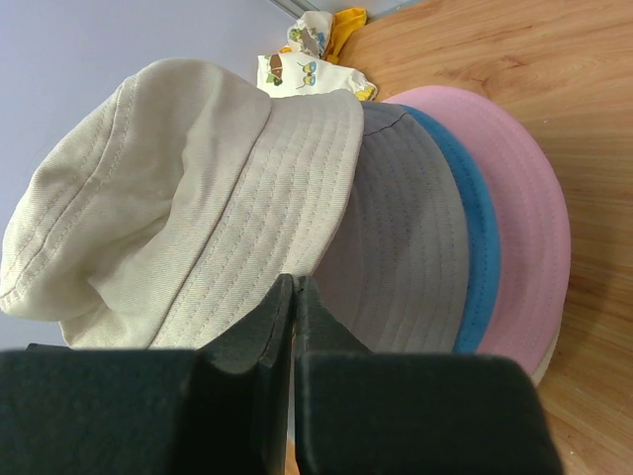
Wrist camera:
Question: How far would I have to move to get from pixel (288, 154) to pixel (405, 330) in a straight line, in centimetres? Format: JSON
Answer: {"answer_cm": 10.2}

Question: What's the as-the-crow-flies distance from pixel (113, 269) to pixel (422, 282), in centimetres? Format: JSON
Answer: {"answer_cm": 14.9}

Question: Given 40 cm, is pixel (106, 239) nearer the camera than that? Format: JSON
Answer: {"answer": true}

Question: which is deeper pixel (513, 55) or pixel (405, 330)
Format: JSON
Answer: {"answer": "pixel (513, 55)"}

Question: Depth to pixel (113, 269), please. Give it in centimetres. Format: JSON
Answer: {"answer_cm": 17.8}

Question: the depth at pixel (396, 26), in centimetres? Format: JSON
Answer: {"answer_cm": 61.1}

Question: What is the distance between the camera and pixel (288, 154), in centimetres? Format: JSON
Answer: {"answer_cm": 18.2}

Question: how far pixel (106, 239) from pixel (513, 55)
Give it in centimetres. Format: JSON
Answer: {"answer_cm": 42.6}

